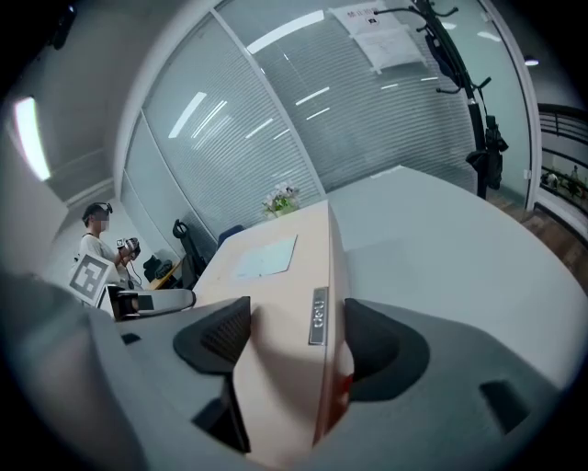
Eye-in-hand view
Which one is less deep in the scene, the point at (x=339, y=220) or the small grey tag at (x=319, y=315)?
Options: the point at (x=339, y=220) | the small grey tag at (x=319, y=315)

the small grey tag at (x=319, y=315)

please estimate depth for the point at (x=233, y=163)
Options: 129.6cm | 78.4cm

78.4cm

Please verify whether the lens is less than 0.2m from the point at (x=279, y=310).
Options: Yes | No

Yes

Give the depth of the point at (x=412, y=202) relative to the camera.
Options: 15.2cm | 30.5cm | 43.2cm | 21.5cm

30.5cm

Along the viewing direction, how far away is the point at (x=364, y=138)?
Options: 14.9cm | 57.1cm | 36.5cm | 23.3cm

57.1cm

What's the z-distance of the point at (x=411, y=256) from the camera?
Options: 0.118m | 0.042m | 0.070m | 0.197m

0.197m

